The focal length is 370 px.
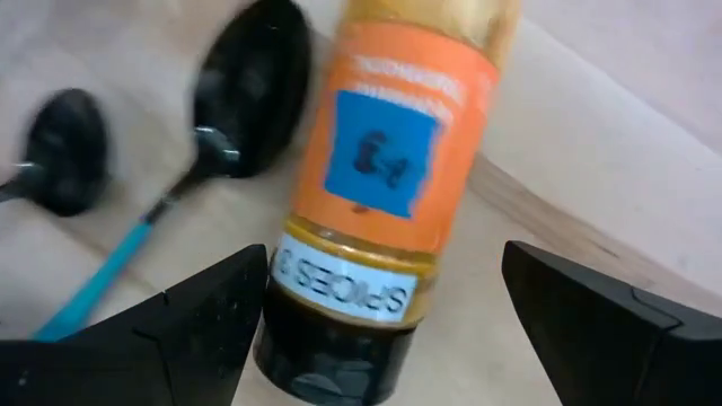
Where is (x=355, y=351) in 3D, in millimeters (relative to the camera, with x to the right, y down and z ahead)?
(0, 36, 89)

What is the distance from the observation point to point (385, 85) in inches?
3.37

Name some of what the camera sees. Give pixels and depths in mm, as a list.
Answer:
- orange spice bottle [388,147]: 86 mm

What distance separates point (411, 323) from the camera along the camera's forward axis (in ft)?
0.310

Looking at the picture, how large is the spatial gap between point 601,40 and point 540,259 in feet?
0.273

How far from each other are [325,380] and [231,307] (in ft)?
0.097

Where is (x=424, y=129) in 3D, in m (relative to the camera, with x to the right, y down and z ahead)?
(0.016, -0.017, 0.086)

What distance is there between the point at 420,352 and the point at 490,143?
7.9 centimetres

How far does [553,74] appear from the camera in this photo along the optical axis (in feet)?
0.406

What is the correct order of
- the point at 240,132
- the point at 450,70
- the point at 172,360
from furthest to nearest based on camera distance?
the point at 240,132 > the point at 450,70 > the point at 172,360

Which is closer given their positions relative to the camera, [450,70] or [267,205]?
[450,70]

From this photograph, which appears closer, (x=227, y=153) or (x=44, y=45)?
(x=227, y=153)

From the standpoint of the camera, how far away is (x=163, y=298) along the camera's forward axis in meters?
0.071

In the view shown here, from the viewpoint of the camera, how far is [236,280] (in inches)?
3.33

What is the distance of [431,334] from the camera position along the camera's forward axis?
0.134 meters

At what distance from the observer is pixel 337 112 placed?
0.297ft

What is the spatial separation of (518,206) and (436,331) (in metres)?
0.053

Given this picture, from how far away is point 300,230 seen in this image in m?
0.091
